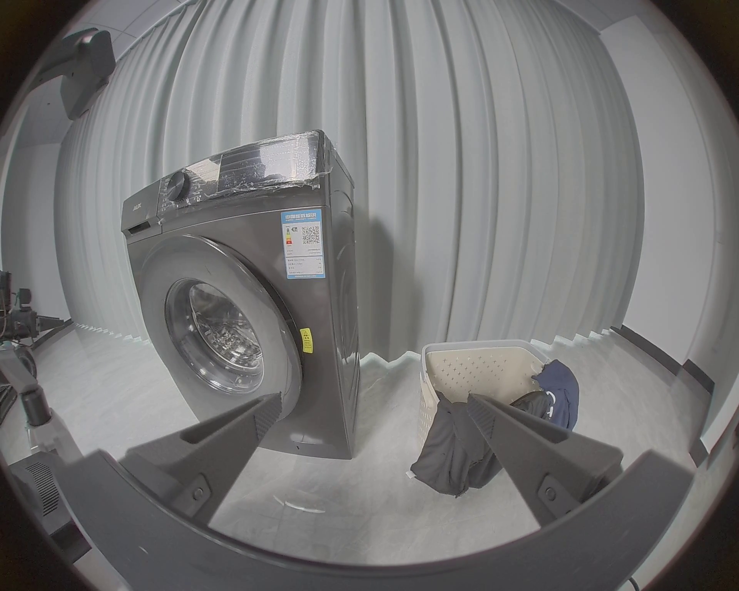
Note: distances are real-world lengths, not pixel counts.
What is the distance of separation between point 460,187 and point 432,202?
13.9 cm

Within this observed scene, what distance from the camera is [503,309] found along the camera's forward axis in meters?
0.918

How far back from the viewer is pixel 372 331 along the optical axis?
1.005 meters

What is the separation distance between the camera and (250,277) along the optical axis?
0.284m

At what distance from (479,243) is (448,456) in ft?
2.671

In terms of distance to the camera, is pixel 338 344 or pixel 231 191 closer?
pixel 231 191

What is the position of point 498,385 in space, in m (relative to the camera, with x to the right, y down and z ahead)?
(0.456, 0.321, 0.601)

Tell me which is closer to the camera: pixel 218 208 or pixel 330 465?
pixel 218 208

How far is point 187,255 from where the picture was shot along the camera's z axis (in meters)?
0.288

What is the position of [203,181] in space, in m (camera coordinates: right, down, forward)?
(-0.295, -0.204, 0.262)

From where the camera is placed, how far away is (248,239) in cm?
30.1

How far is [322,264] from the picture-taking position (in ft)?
1.031

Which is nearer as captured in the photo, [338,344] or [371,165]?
[338,344]

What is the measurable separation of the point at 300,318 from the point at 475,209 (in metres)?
0.845

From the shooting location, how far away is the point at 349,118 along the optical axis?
63.2 cm

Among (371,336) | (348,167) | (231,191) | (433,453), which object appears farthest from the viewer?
(371,336)

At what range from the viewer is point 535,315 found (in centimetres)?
91.3

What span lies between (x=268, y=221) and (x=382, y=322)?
2.423ft

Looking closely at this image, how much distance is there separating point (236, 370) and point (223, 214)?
1.396 ft

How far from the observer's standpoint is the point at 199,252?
0.279m

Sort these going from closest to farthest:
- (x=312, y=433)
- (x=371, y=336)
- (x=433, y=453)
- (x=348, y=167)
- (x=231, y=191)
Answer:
1. (x=231, y=191)
2. (x=433, y=453)
3. (x=312, y=433)
4. (x=348, y=167)
5. (x=371, y=336)

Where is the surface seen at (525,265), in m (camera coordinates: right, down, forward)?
(0.820, -0.159, 0.891)

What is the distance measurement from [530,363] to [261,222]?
0.785 metres
